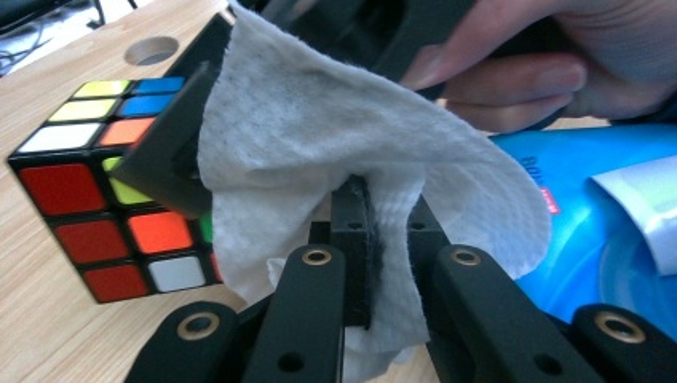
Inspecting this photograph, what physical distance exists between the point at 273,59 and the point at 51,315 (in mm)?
194

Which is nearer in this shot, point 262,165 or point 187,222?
point 262,165

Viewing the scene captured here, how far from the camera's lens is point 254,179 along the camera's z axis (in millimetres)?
77

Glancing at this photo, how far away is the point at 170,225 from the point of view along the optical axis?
102 millimetres

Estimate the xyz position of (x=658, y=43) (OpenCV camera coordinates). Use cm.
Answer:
(9.1, -4.2, 9.8)

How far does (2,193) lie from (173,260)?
0.662 feet

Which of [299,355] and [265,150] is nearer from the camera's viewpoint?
[299,355]

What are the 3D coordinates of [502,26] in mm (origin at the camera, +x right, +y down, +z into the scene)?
(39, -39, 81)

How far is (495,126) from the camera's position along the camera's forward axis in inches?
4.96

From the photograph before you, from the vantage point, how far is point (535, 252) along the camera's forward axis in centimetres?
8.8

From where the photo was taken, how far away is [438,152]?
81mm

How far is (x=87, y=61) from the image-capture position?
1.031ft

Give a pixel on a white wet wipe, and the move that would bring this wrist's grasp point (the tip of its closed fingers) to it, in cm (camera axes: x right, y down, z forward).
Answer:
[320, 144], offset (-1.4, -1.8, -3.9)

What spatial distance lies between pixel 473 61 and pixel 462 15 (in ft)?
0.06

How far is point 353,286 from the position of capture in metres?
0.08

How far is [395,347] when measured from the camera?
7.6cm

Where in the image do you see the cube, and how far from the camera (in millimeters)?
(96, 198), 91 millimeters

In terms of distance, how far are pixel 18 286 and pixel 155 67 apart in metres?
0.20
